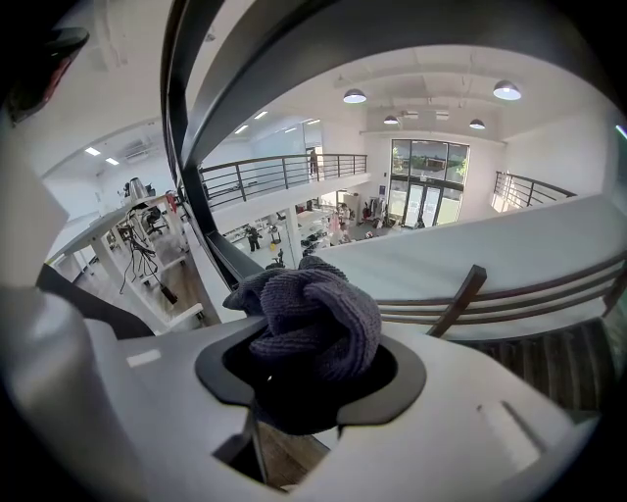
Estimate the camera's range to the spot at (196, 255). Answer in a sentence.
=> The spot at (196, 255) lies at roughly 4.1 feet from the camera.
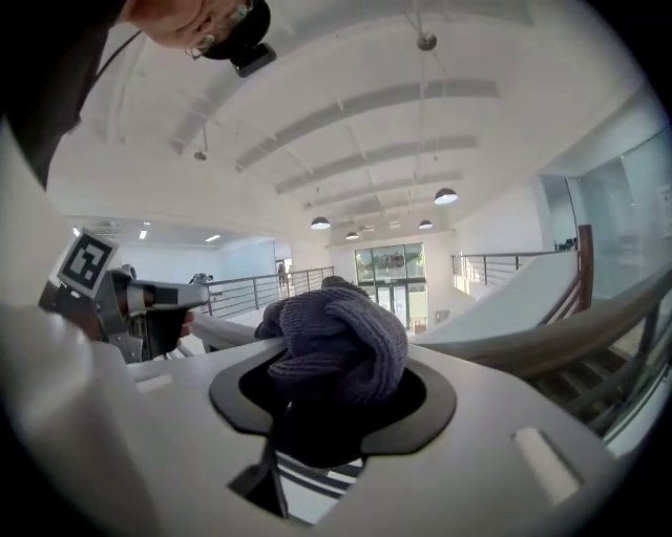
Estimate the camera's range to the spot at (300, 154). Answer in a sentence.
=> The spot at (300, 154) lies at roughly 10.2 feet from the camera.
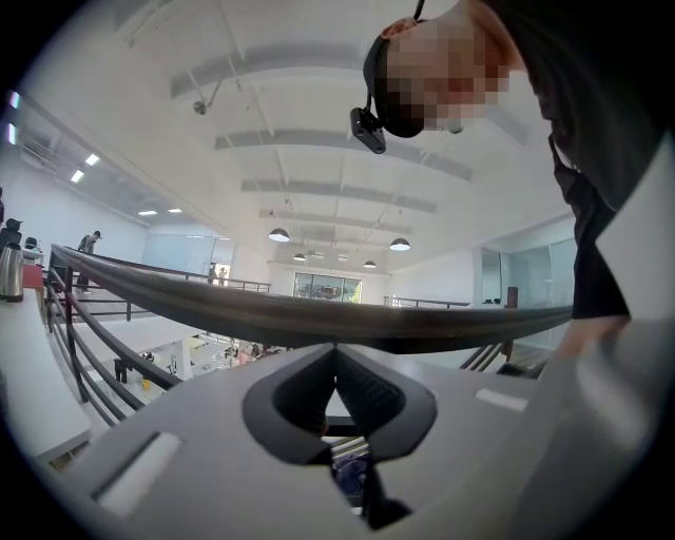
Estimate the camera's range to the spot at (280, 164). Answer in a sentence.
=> The spot at (280, 164) lies at roughly 10.0 feet from the camera.
